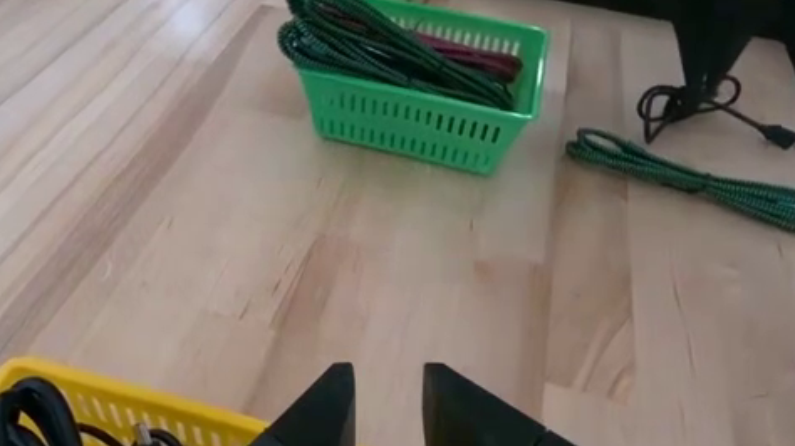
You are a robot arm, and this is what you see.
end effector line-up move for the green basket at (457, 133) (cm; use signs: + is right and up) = [6.0, 3.6]
